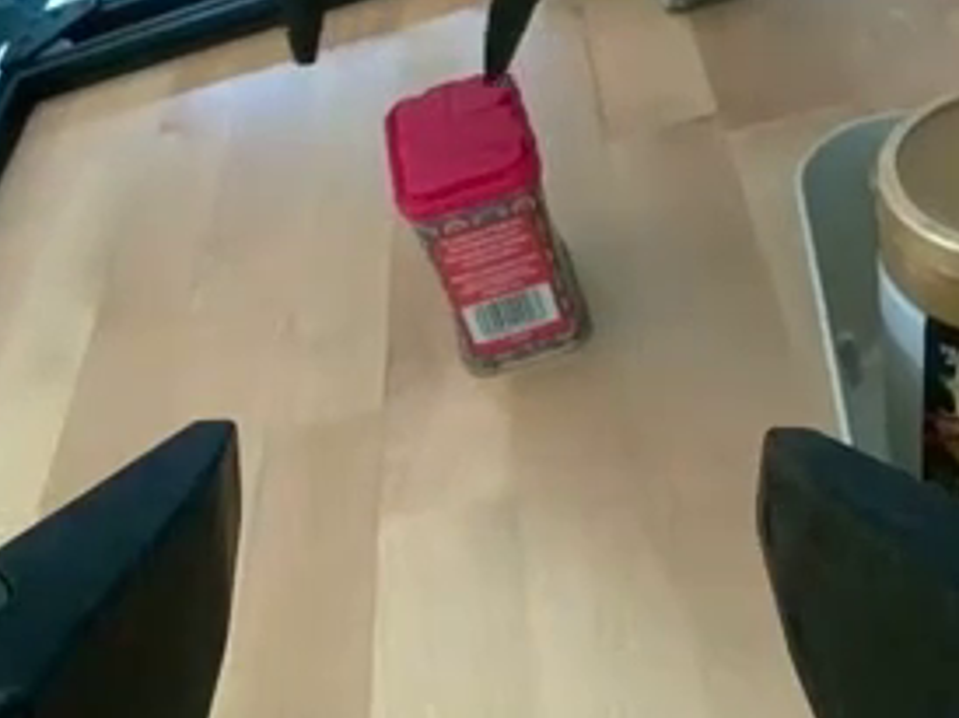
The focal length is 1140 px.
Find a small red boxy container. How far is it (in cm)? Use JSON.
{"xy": [463, 141], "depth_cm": 36.2}
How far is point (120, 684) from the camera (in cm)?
7.4
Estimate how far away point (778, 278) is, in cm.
38.4
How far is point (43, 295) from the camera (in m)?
0.537
